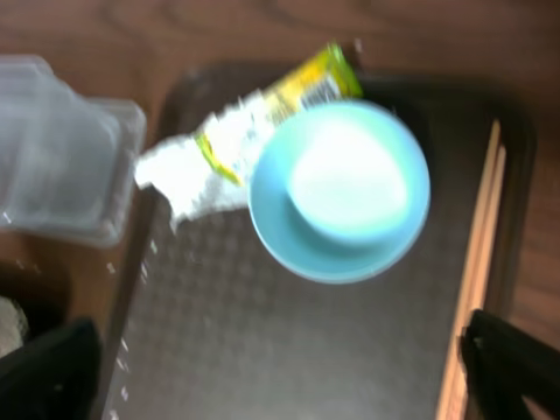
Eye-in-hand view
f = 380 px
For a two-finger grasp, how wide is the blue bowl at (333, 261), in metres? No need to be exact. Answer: Roughly 0.12 m.
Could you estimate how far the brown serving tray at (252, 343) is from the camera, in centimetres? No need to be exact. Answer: Roughly 30 cm.
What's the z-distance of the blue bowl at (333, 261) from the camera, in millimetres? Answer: Roughly 274 mm.
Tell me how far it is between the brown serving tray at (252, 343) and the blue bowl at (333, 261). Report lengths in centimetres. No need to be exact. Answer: Roughly 9 cm.
